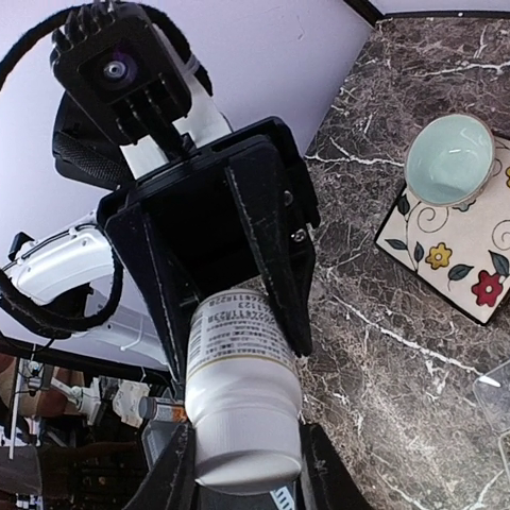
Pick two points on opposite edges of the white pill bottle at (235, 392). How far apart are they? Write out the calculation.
Real size ≈ 3.1 cm
Edge pixels: (186, 392), (301, 392)
Size in the image = 301 − 186 = 115 px
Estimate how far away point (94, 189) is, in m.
0.637
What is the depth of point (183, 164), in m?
0.157
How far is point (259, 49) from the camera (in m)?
0.633
